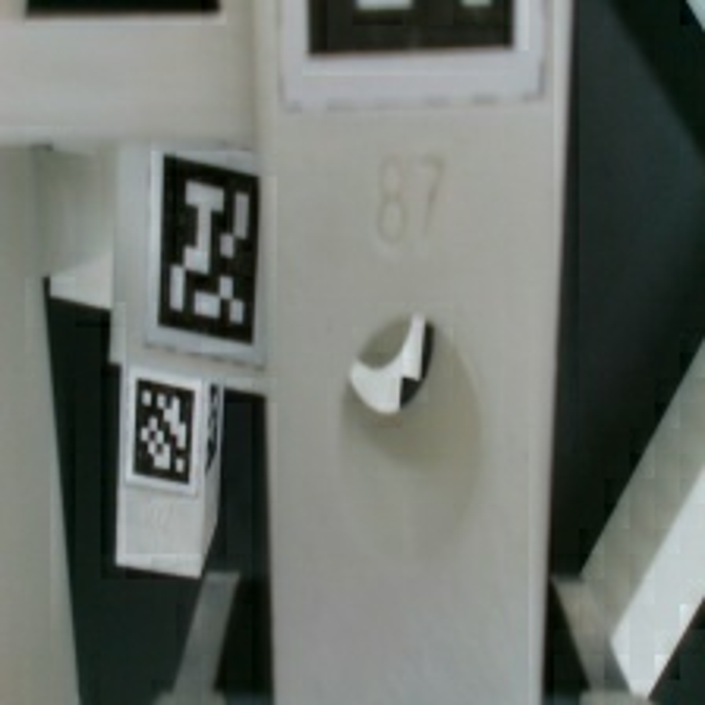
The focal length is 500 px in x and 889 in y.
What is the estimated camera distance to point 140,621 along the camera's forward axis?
21.4 cm

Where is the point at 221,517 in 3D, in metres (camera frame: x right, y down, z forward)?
(-0.058, 0.041, 0.211)

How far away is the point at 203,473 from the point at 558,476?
5.58 inches

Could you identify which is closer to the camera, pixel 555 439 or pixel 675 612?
pixel 675 612

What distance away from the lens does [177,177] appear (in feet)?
0.33

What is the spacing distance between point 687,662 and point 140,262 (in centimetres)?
23.4

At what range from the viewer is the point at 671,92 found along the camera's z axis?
0.631ft

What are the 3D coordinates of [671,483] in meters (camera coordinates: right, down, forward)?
(0.116, 0.028, 0.184)

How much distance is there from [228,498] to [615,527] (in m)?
0.16

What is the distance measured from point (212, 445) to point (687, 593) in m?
0.17

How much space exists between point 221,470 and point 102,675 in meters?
0.07

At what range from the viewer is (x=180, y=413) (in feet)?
0.57

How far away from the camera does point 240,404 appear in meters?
0.21

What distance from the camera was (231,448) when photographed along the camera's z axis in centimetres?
20.8

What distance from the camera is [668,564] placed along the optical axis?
178 millimetres

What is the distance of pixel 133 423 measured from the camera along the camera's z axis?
17.5 cm

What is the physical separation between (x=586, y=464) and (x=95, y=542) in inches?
8.11

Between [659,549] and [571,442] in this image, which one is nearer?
[659,549]

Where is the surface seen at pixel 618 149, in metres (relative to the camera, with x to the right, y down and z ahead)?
(0.102, -0.043, 0.194)

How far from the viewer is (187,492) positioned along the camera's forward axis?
0.18 meters
